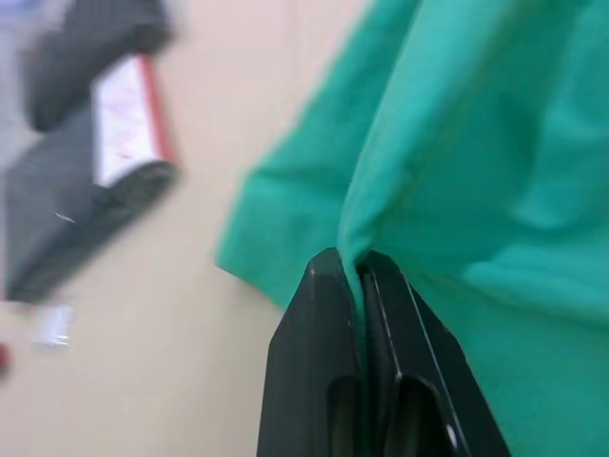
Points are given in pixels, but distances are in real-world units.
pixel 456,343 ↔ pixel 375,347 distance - 15 mm
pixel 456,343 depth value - 65 mm
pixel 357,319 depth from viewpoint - 69 mm
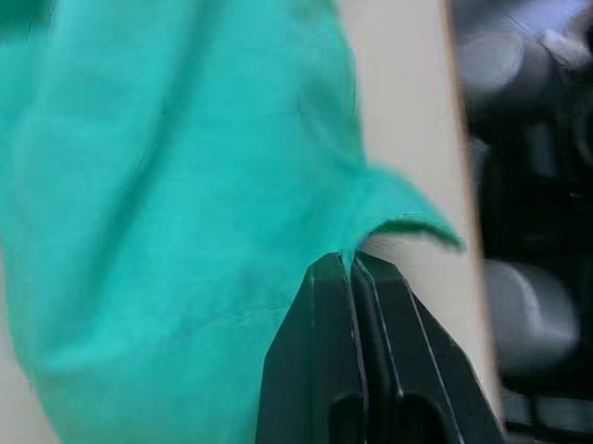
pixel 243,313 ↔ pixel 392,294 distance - 34 mm
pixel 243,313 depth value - 90 mm
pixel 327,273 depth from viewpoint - 77 mm
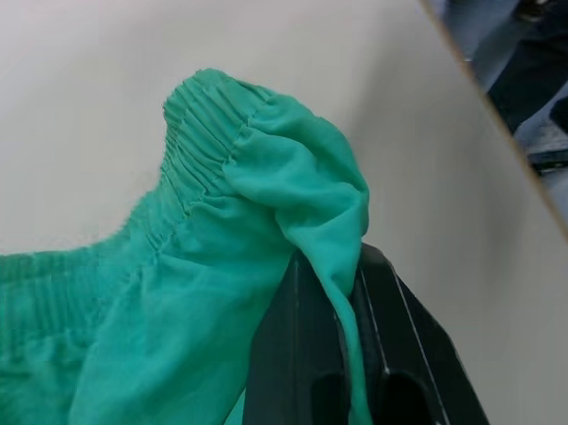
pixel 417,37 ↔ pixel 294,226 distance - 242 mm
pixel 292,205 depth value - 84 mm
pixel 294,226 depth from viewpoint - 82 mm
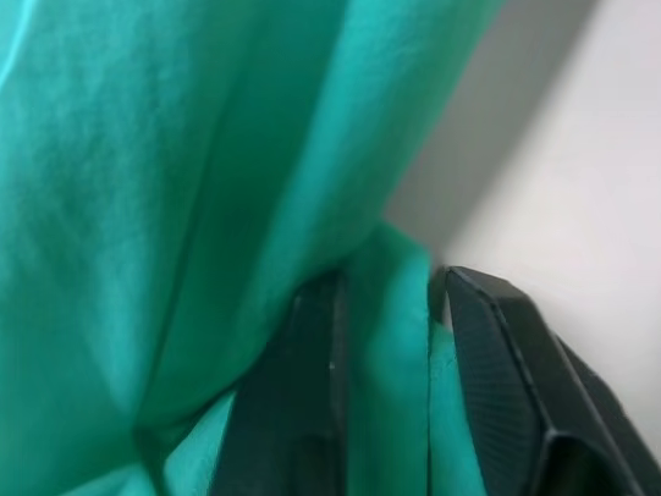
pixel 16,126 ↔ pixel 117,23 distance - 19 mm
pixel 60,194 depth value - 66 mm
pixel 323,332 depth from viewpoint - 67 mm
